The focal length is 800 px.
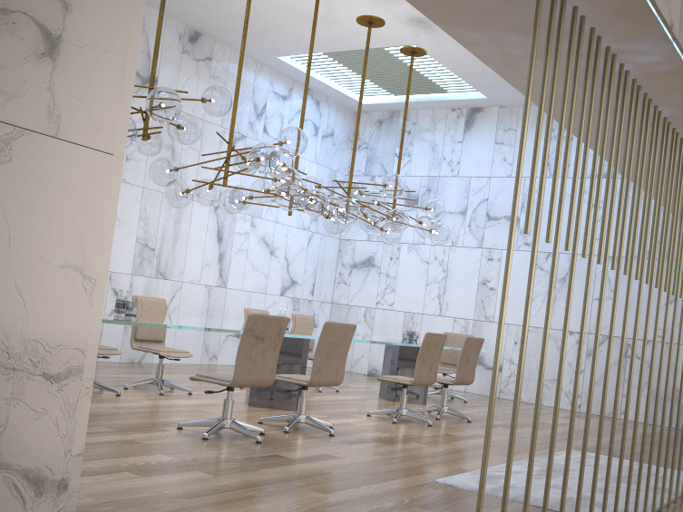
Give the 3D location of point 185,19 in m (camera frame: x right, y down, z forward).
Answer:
(-2.24, -3.40, 11.73)

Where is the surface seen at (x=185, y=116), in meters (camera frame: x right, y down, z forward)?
(-1.44, -1.28, 7.48)

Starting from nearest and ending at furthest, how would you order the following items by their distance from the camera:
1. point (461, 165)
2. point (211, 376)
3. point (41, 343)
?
1. point (41, 343)
2. point (211, 376)
3. point (461, 165)

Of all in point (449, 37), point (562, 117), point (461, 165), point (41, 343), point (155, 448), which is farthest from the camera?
point (461, 165)

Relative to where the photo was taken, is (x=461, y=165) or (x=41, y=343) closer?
(x=41, y=343)

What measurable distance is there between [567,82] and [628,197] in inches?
43.3

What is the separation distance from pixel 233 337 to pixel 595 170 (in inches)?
400

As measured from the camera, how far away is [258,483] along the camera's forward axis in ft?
15.7

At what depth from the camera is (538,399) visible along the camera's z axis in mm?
3303

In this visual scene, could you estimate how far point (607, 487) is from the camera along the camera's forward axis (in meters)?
4.25

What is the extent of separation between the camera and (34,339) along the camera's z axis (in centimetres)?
102

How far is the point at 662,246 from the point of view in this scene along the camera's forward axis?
4862 millimetres

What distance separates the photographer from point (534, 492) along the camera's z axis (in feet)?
17.9

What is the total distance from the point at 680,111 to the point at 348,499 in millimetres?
2993

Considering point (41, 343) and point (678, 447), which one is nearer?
point (41, 343)

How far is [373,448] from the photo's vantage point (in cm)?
662

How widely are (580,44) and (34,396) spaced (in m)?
2.96

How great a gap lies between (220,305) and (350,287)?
3.18 meters

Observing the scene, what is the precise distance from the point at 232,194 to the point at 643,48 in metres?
5.23

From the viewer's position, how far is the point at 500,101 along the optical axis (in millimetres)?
13742

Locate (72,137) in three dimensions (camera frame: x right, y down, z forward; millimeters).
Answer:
(-349, -153, 1051)

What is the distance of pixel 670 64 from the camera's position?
4.00 m

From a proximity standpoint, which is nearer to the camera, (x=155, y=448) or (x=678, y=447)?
(x=155, y=448)
